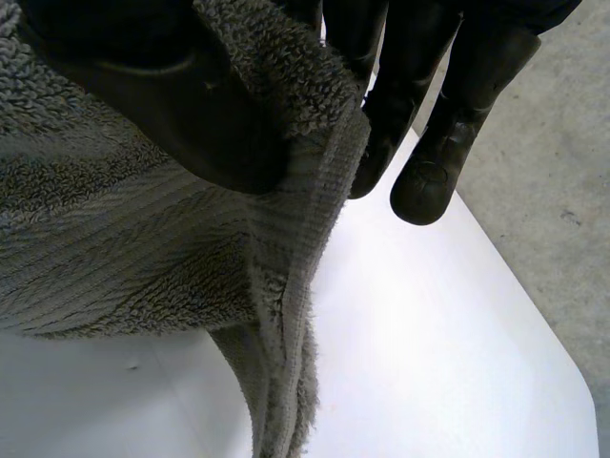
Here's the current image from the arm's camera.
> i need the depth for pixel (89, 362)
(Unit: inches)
5.6
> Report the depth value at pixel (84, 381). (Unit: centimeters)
13.7
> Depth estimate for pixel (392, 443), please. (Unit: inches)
8.7
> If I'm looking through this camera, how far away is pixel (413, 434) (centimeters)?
23.6
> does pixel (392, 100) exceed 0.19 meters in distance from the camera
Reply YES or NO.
NO
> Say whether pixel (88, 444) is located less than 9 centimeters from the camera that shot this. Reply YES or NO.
NO
